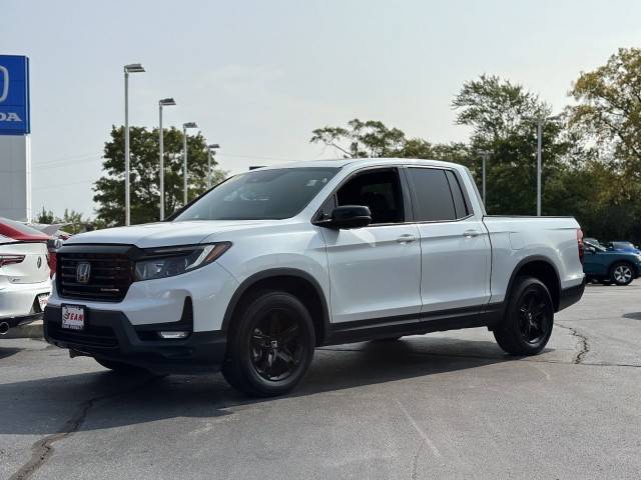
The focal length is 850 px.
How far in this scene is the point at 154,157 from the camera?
67.6 meters

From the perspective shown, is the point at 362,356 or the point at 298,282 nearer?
the point at 298,282

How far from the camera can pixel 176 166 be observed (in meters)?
69.3

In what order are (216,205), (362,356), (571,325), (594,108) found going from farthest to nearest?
(594,108) → (571,325) → (362,356) → (216,205)

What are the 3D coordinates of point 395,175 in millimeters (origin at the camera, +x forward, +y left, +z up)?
(7648, -668, 578)

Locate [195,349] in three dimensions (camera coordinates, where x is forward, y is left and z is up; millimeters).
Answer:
(5949, 869, -764)

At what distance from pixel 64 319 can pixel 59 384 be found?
1024mm

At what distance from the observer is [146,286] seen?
596cm

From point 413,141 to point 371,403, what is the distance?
70801 millimetres

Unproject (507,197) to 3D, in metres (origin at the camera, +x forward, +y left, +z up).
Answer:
(64.88, -14.19, 3.23)

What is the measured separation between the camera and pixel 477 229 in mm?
8031

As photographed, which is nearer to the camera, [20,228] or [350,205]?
[350,205]

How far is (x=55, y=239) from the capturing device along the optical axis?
29.2ft

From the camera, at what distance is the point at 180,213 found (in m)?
7.65

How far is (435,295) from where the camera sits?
7555mm

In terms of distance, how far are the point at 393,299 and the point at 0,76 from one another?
75.0 feet

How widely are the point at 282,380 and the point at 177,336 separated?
38.9 inches

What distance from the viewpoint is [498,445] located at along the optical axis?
512 cm

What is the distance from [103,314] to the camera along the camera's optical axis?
6047 mm

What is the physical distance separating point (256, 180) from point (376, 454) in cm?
335

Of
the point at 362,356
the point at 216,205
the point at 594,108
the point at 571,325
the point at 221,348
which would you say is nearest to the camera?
the point at 221,348

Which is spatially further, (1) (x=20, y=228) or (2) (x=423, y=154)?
(2) (x=423, y=154)

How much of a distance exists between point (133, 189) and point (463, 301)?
60.7 metres
